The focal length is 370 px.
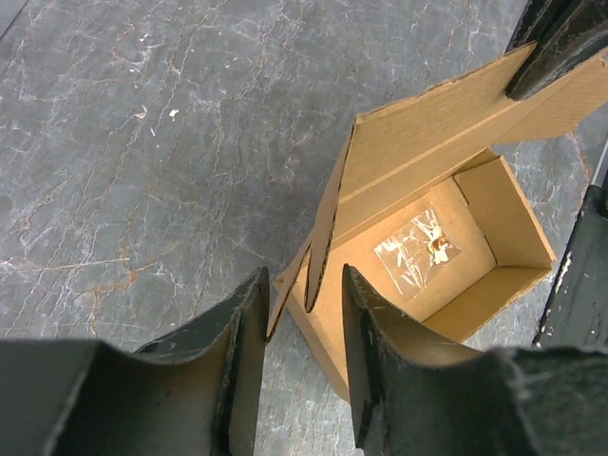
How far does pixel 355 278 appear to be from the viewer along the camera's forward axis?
130mm

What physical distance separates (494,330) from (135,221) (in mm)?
295

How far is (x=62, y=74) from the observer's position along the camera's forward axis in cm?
29.4

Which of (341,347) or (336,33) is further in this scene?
(336,33)

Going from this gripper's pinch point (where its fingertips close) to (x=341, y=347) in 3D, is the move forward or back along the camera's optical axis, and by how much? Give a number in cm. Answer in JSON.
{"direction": "forward", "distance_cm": 12.2}

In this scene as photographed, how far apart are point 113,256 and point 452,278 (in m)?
0.26

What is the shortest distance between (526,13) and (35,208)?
0.31 m

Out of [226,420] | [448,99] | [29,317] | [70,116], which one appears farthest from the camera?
[70,116]

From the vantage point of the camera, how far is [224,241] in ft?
0.93

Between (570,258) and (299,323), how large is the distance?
25.5 centimetres

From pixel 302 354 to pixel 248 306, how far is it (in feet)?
0.60

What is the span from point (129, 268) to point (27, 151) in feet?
0.39

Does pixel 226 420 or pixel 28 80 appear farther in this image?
pixel 28 80

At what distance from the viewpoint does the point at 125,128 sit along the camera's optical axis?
0.958 ft

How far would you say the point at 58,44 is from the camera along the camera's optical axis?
11.82 inches

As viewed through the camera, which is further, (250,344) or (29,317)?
(29,317)

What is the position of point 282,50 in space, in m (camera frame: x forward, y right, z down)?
(0.335, -0.025, -0.161)

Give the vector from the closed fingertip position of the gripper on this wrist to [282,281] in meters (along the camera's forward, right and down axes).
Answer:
(0.125, -0.018, 0.019)

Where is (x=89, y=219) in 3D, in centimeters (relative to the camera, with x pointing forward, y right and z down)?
(27.0, -16.1, -0.7)

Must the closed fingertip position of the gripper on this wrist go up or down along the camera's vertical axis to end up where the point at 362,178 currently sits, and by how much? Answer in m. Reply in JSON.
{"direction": "up", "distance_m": 0.036}

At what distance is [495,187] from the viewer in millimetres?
280

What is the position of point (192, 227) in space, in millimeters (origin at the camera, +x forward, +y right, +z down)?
(281, -89, -1)

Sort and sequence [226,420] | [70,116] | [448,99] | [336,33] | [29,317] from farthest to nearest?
[336,33]
[70,116]
[29,317]
[448,99]
[226,420]

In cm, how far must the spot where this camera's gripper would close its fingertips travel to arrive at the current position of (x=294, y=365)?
14.3

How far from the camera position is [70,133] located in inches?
11.16

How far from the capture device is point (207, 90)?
0.31 meters

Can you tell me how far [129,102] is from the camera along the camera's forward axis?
0.978 feet
